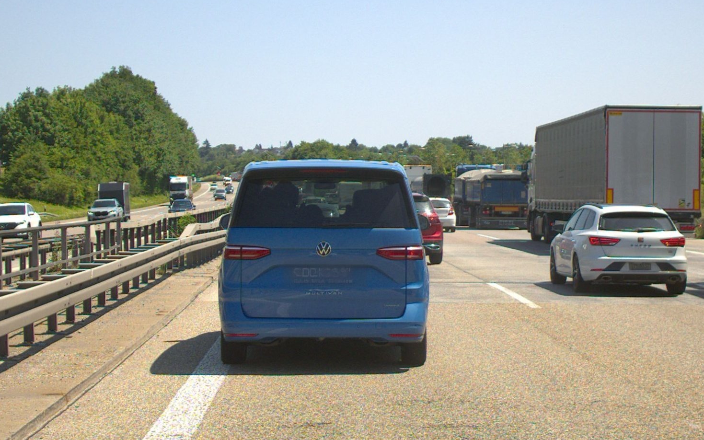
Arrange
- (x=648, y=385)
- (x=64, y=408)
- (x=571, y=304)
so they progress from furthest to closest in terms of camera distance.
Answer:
(x=571, y=304)
(x=648, y=385)
(x=64, y=408)

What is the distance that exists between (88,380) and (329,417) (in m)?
2.45

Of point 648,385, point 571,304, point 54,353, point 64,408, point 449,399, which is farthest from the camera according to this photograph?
point 571,304

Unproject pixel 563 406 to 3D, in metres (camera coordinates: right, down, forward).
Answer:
(1.57, 1.37, 12.16)

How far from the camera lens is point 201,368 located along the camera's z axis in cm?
1469

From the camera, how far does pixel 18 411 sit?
11.1 m

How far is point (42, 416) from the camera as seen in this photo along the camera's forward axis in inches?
429

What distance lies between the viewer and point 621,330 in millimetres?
19132

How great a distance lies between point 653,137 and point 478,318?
23798 millimetres

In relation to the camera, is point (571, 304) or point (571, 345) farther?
point (571, 304)

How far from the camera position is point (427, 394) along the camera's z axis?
12.8 m

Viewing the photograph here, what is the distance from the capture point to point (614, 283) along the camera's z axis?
82.9 feet

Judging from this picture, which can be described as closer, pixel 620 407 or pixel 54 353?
pixel 620 407

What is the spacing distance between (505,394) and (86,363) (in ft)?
12.6

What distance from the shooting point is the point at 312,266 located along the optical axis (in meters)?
14.0

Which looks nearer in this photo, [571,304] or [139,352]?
[139,352]

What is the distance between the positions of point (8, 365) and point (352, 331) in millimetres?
2946

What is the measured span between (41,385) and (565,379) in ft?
14.5

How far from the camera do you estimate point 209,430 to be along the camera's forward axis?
431 inches

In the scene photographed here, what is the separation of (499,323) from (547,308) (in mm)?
2626

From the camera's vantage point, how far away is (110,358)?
14.7m

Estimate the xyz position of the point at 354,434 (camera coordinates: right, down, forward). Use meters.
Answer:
(0.02, 1.38, 10.64)

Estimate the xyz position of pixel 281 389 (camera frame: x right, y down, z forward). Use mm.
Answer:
(-567, 1352, 13160)
